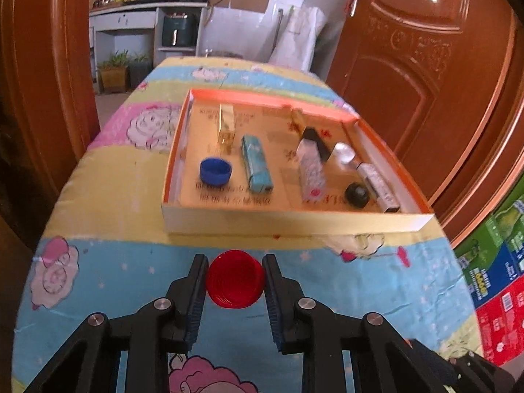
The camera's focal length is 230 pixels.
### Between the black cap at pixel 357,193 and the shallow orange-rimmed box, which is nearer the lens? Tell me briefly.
That would be the shallow orange-rimmed box.

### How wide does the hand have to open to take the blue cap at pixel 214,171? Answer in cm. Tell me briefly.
Best guess: 2.9 centimeters.

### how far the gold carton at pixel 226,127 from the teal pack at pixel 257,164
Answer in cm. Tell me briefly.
Close to 6.1 centimeters.

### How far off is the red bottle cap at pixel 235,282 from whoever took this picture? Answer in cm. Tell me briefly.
Approximately 10.8 centimeters.

